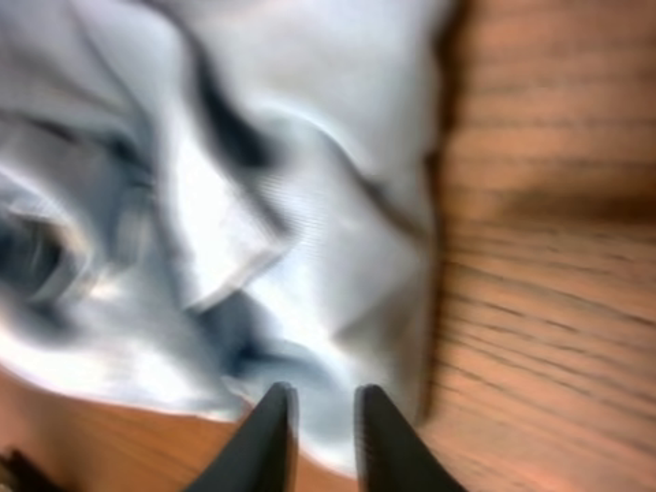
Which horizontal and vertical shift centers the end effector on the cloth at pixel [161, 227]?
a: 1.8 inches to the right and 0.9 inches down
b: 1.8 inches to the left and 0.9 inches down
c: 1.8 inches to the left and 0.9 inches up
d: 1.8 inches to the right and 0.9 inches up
c

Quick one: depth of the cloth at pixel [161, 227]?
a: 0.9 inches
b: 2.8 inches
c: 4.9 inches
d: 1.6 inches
c

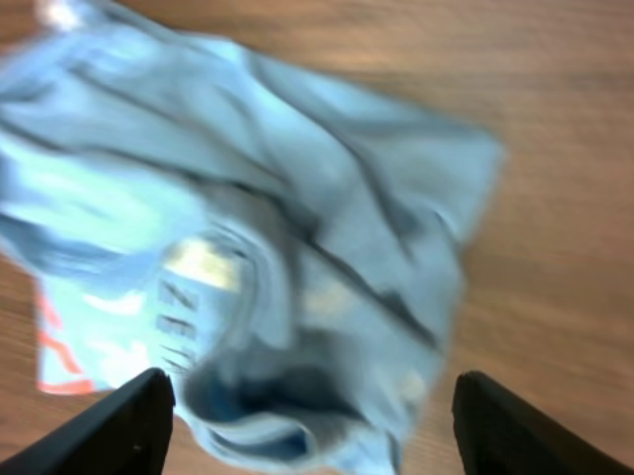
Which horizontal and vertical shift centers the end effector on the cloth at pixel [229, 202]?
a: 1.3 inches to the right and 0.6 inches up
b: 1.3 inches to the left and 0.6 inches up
b

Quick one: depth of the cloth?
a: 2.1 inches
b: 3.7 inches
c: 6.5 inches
c

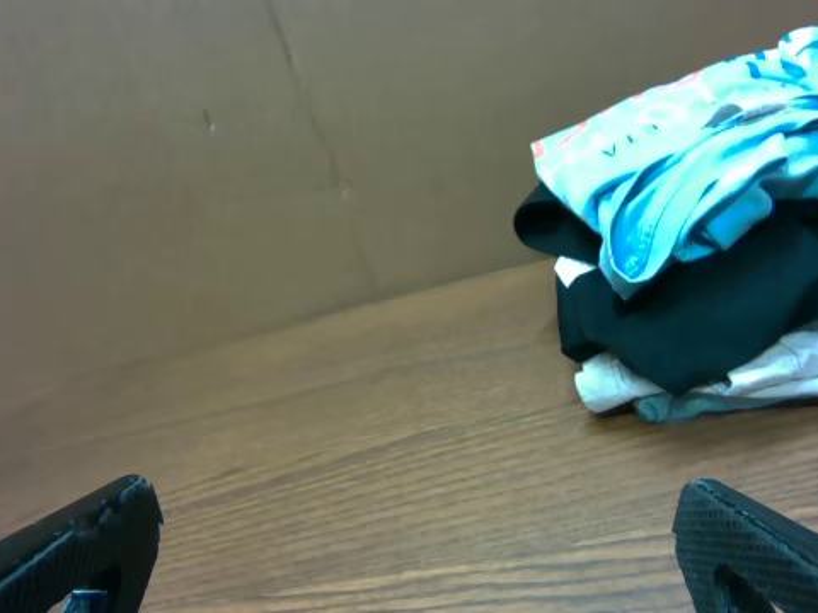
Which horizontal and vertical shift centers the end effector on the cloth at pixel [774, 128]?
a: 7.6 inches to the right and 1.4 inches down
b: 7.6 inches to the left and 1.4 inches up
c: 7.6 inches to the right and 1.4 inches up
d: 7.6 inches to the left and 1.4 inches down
c

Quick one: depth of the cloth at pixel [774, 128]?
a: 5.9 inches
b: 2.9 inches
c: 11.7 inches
c

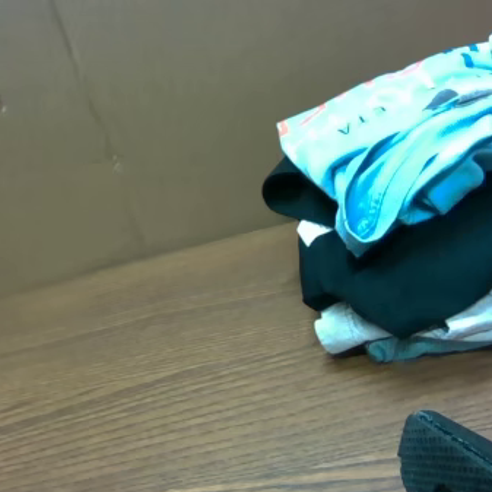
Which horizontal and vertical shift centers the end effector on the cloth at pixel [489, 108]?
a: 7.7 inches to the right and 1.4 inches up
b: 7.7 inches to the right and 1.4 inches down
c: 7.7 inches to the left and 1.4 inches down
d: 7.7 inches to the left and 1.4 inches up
a

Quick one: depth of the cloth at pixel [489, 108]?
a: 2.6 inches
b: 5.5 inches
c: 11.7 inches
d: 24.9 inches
c

